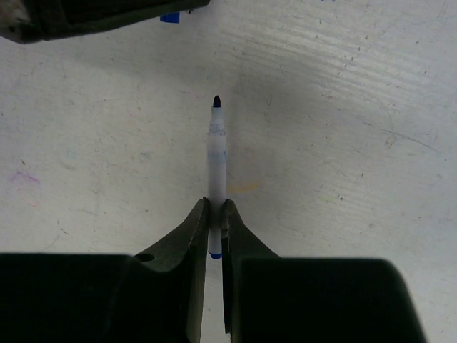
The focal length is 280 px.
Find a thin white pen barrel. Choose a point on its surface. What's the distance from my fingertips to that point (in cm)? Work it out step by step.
Where the fingertips would meet: pixel (216, 206), depth: about 14.9 cm
Thin white pen barrel: pixel (216, 157), depth: about 13.3 cm
Ahead = object depth - fingertip depth = 13.3 - 14.9 = -1.6 cm
Right of the fingertips: about 0.1 cm
Down from the fingertips: about -2.5 cm
Straight-line distance = sqrt(ahead^2 + right^2 + down^2) = sqrt((-1.6)^2 + 0.1^2 + (-2.5)^2) = 3.0 cm
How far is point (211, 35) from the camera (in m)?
0.146
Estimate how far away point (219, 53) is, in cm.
14.8
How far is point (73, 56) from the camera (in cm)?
16.4
